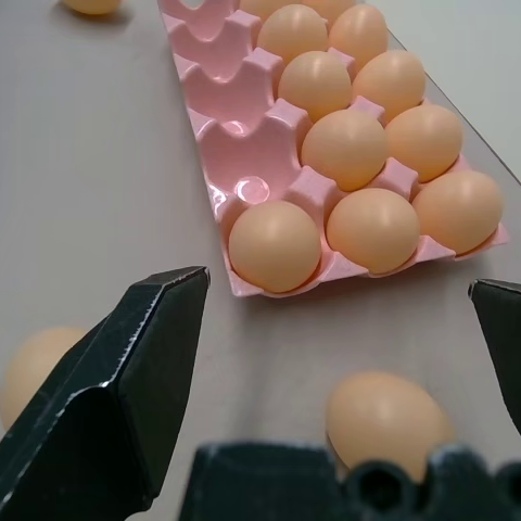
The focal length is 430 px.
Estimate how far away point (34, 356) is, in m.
0.13
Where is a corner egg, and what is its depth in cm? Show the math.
Location: (414, 141)
Opposite edges: (399, 114), (454, 162)
Size in the image = √((454 - 399)² + (162 - 114)²) = 73 px
Physical size ≈ 4.1 cm
Depth = focal length × physical size / size in the image = 430 × 4.1 / 73 = 24.2 cm
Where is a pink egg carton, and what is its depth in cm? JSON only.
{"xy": [249, 132], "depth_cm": 21.4}
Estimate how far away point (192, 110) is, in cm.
22.4
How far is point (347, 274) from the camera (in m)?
0.18
